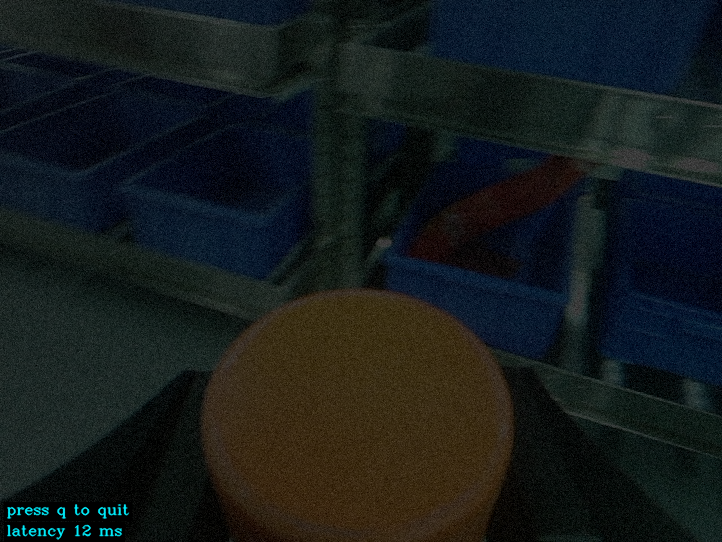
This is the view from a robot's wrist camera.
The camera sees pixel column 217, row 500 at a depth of 84 mm.
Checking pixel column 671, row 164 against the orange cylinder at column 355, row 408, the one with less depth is the orange cylinder at column 355, row 408.
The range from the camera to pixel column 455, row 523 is 72 mm.
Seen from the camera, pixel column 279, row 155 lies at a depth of 1168 mm.
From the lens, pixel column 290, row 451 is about 79 mm away.
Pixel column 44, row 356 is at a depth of 1203 mm.
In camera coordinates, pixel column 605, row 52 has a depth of 679 mm.
